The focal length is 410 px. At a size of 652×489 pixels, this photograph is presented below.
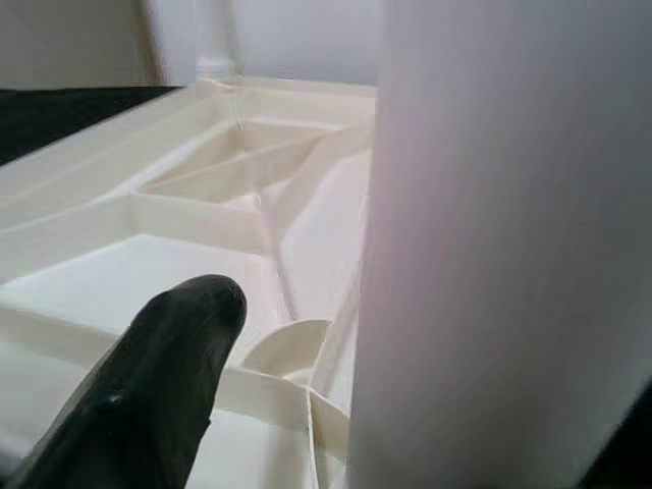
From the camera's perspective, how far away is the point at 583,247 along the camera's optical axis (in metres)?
0.050

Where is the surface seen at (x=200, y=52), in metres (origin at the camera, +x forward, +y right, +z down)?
(0.544, -0.167, -0.247)

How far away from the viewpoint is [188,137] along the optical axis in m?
0.399

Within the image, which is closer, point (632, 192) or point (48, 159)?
point (632, 192)

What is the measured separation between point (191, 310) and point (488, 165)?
5.6 centimetres

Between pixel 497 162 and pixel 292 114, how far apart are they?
44.4cm

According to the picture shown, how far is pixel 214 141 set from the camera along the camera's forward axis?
1.244 feet

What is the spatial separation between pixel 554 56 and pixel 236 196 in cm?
28.2

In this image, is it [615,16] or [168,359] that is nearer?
[615,16]

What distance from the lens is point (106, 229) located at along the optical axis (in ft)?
0.803

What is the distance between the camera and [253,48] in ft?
1.721

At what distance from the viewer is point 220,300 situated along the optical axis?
8.5 centimetres

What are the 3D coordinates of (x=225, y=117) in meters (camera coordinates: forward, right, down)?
(0.468, -0.115, -0.138)

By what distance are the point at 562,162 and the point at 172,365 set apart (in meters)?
0.061

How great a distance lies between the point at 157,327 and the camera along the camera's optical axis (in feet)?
0.227

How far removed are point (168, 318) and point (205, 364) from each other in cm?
1.0

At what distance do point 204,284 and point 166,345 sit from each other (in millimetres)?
25

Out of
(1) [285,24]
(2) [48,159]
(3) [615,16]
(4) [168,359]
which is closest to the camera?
(3) [615,16]

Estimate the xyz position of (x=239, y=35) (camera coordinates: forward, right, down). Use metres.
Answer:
(0.521, -0.110, -0.258)

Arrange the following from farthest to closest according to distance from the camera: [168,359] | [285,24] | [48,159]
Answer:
[285,24]
[48,159]
[168,359]

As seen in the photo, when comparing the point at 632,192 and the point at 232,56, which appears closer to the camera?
the point at 632,192

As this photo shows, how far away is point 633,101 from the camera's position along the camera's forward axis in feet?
0.137

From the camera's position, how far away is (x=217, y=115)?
0.461 meters
